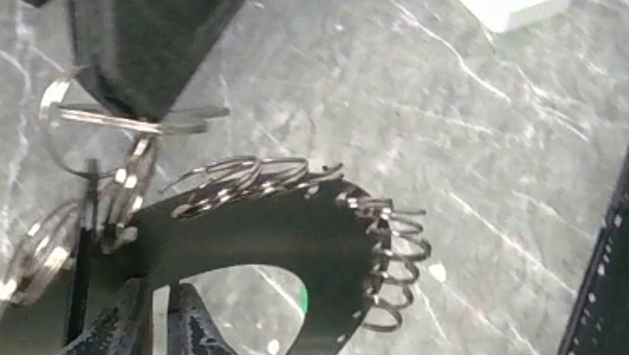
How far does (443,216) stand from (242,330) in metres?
0.14

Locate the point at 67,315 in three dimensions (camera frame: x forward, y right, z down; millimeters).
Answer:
(144, -51, 29)

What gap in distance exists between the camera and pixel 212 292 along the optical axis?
16.37 inches

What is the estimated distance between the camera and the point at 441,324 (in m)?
0.41

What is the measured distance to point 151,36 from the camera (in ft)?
0.35

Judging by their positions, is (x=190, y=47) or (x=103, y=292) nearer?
(x=190, y=47)

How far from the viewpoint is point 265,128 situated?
19.54 inches

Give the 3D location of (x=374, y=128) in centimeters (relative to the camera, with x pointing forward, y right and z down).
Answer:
(50.0, 3.8, -3.3)

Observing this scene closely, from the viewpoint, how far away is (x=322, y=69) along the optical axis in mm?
532

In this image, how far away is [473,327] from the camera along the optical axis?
413mm

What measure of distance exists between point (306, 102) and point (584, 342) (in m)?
0.23

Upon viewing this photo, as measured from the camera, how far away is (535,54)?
1.809 ft

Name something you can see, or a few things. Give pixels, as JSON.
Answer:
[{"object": "keyring", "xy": [319, 243]}]

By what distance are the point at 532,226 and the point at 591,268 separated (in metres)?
0.04

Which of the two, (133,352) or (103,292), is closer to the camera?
(133,352)

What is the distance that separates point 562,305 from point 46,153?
1.092ft

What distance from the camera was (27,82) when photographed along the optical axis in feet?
1.68

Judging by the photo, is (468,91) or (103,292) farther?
(468,91)
